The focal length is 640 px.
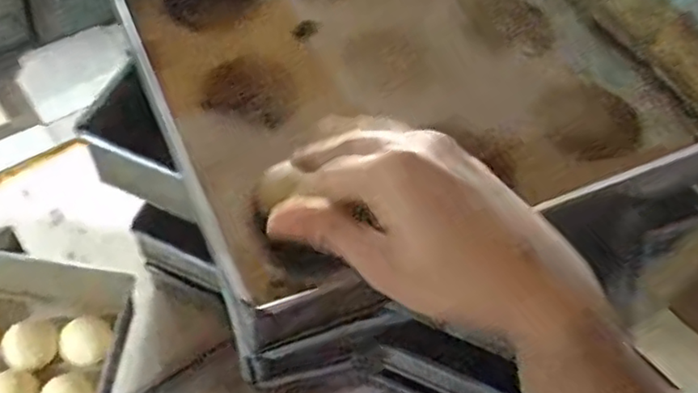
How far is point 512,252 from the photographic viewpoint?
308 millimetres

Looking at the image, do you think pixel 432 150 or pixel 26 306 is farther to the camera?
pixel 26 306

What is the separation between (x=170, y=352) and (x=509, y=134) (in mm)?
420

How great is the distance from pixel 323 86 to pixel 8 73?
2.119 meters

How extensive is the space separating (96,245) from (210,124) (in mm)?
359

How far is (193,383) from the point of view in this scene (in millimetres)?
683

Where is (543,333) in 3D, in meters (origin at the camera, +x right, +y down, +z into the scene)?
(0.086, 0.062, 0.309)

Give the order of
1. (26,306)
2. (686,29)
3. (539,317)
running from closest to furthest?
1. (539,317)
2. (686,29)
3. (26,306)

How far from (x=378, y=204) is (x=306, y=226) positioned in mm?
40

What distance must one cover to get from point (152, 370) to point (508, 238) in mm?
489

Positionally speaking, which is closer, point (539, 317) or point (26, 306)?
point (539, 317)

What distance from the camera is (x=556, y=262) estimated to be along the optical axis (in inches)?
12.60

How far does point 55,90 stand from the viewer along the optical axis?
2.167 metres

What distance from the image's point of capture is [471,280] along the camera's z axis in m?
0.311

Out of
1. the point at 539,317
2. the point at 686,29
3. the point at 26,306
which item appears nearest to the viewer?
the point at 539,317

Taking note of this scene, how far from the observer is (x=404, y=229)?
31.2 centimetres

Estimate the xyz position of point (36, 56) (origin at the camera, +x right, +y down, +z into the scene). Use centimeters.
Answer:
(-118.8, -53.2, 226.6)

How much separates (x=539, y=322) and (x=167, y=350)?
1.587 feet

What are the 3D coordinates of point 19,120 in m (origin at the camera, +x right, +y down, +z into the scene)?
(-1.144, -0.259, 2.067)

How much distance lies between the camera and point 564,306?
1.017 feet

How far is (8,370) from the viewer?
581 millimetres

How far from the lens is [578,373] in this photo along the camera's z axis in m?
0.311
